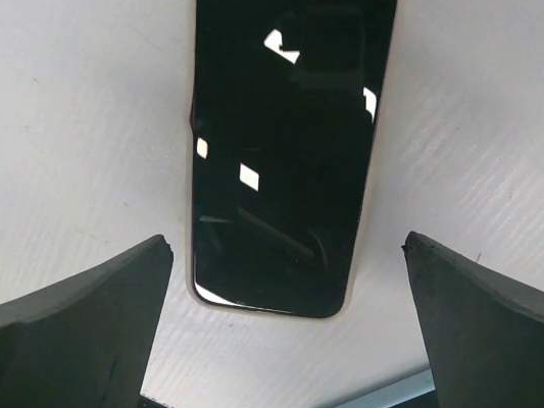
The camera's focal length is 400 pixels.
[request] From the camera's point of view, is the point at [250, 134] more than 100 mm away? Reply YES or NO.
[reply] YES
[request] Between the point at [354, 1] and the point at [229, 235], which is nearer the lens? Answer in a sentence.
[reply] Between the point at [229, 235] and the point at [354, 1], the one closer to the camera is the point at [354, 1].
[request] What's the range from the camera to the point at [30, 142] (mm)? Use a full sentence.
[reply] The distance between the camera and the point at [30, 142] comes out to 176 mm.
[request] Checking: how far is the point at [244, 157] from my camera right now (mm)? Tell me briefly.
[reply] The camera depth at the point at [244, 157] is 162 mm.
